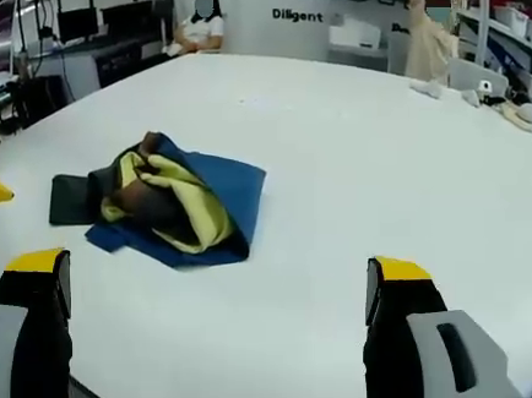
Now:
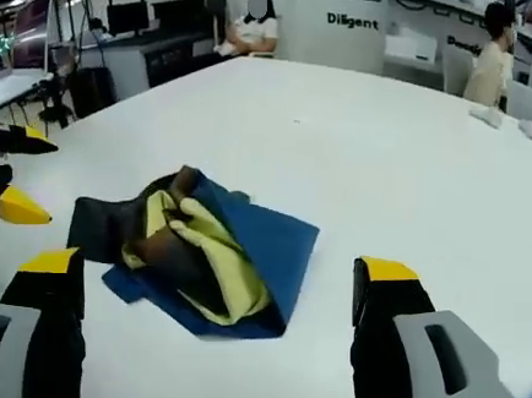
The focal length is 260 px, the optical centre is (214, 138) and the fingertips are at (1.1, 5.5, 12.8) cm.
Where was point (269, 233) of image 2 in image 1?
[225, 174]
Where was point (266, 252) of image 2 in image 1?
[225, 188]
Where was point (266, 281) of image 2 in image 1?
[228, 209]
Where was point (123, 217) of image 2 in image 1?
[101, 176]
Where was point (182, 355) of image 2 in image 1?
[161, 287]
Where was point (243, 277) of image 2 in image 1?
[208, 208]
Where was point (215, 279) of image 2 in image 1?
[184, 212]
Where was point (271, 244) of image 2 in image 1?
[228, 182]
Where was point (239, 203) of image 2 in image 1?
[198, 157]
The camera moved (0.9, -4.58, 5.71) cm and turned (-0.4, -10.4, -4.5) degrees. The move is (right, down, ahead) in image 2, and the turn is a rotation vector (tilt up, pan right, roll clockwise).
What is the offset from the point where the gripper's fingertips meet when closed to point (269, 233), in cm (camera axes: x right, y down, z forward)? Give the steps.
In image 1: (225, 174)
Lens distortion: too large to triangulate
Estimated depth ~ 21.2 cm
Right of the camera ~ 4.8 cm
Down from the camera ~ 8.2 cm
From the fingertips = (right, down, depth) - fingertips = (4.8, 8.2, 21.2) - (1.1, 5.5, 12.8) = (3.7, 2.7, 8.4) cm
Between the fingers? no
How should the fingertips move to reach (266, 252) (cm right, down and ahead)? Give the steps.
In image 1: (225, 188)
Lens distortion: too large to triangulate
Estimated depth ~ 19.5 cm
Right of the camera ~ 4.3 cm
Down from the camera ~ 9.3 cm
From the fingertips = (right, down, depth) - fingertips = (4.3, 9.3, 19.5) - (1.1, 5.5, 12.8) = (3.2, 3.8, 6.7) cm
Between the fingers? no
